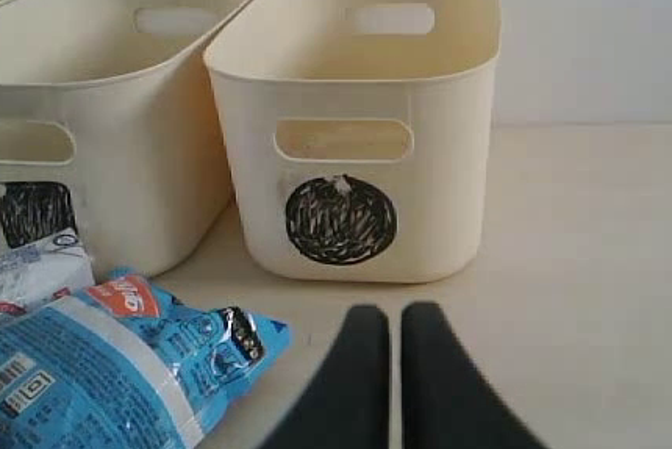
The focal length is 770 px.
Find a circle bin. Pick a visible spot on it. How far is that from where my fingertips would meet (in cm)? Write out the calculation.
Where the fingertips would meet: pixel (395, 355), depth ≈ 12.0 cm
Circle bin: pixel (347, 108), depth ≈ 41.8 cm
Ahead = object depth − fingertip depth = 41.8 − 12.0 = 29.8 cm
Right of the fingertips ≈ -2.8 cm
Down from the fingertips ≈ -5.5 cm
Distance = √(ahead² + right² + down²) = √(29.8² + (-2.8)² + (-5.5)²) = 30.4 cm
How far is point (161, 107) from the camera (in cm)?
45.7
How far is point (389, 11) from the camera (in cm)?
63.8
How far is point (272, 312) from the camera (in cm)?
47.0
